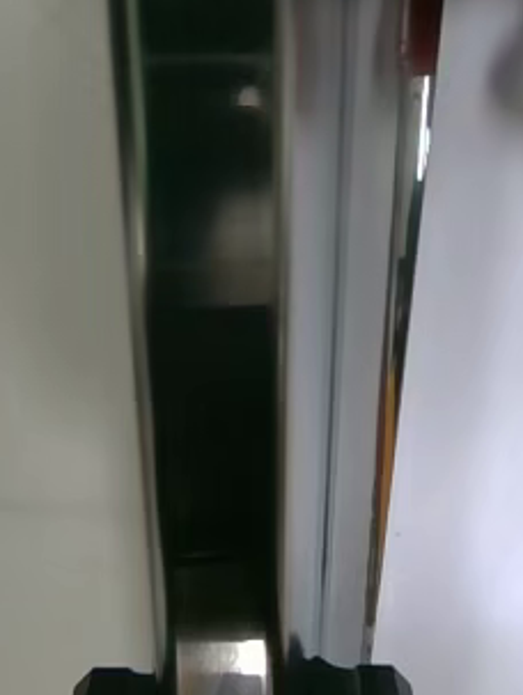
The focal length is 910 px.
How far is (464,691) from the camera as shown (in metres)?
0.144

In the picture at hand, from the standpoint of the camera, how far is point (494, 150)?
0.327ft

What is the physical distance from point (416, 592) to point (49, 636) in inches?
2.23

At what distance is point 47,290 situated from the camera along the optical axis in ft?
0.370

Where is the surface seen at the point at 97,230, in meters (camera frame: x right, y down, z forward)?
(-0.020, -0.014, 0.108)

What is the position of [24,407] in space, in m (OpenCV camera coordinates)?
(-0.032, 0.008, 0.122)

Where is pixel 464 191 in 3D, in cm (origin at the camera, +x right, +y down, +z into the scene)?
(2.3, -1.8, 10.2)

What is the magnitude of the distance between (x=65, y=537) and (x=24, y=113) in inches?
2.48

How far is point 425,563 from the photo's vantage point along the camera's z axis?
131 millimetres

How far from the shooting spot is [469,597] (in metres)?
0.134

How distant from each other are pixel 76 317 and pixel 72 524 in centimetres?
3.4

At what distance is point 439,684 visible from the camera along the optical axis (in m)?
0.144

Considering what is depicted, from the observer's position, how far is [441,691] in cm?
14.5

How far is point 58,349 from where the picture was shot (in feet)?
0.385

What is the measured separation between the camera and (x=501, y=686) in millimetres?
144
